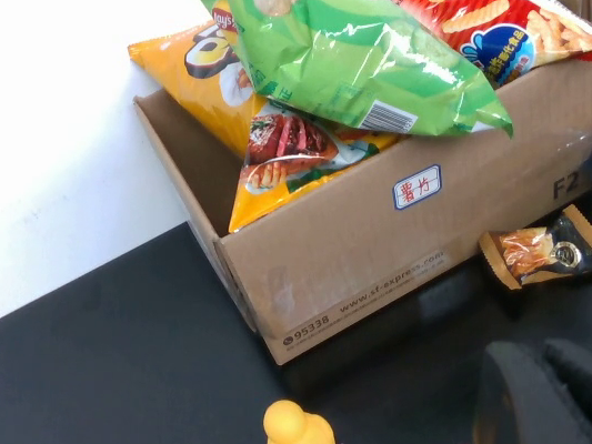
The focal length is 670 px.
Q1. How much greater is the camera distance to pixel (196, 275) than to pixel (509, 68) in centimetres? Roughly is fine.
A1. 15 cm

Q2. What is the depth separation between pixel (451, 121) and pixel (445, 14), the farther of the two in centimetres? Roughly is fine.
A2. 7 cm

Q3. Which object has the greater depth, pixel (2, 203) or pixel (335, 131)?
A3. pixel (2, 203)

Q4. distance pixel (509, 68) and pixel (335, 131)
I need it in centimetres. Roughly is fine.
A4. 13 cm

